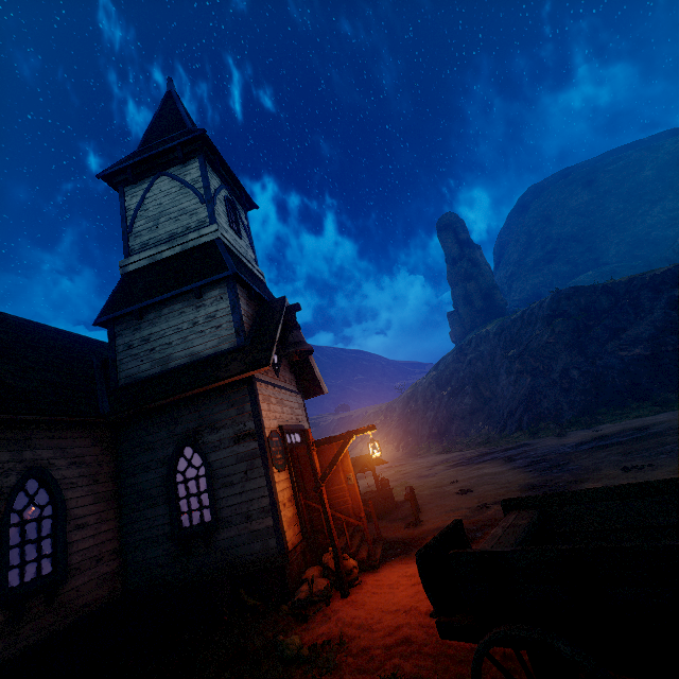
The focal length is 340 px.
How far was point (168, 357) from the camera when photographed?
9.23 metres

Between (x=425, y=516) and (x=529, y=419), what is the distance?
2142 centimetres

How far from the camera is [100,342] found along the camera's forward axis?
15391mm

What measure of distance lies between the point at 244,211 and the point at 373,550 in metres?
13.0

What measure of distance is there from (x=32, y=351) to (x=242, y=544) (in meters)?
8.22

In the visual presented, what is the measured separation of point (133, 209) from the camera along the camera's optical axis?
37.6 feet

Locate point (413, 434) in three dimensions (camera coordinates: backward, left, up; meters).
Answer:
(-45.56, -9.90, -12.74)

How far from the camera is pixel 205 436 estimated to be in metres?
8.35

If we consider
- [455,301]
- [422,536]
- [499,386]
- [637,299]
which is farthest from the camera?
[455,301]

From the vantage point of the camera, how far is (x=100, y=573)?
741cm

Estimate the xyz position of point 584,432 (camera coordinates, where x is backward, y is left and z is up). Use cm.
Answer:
(-2006, -1445, -549)

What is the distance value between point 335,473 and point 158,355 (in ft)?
18.8

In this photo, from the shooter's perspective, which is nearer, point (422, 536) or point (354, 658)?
point (354, 658)

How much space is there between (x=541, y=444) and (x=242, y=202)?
20.5m

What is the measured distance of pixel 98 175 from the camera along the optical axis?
11.5 metres

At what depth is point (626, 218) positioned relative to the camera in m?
78.5

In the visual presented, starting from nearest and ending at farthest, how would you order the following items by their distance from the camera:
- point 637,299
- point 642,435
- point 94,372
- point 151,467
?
point 151,467
point 94,372
point 642,435
point 637,299

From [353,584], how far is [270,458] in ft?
10.3

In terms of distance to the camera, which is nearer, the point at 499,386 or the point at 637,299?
the point at 637,299

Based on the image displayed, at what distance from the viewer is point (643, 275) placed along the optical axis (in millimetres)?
30047

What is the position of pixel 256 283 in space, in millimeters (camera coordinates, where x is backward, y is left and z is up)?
(-11242, 2758, 1844)

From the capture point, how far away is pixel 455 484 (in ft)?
49.8

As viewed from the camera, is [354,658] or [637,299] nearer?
[354,658]
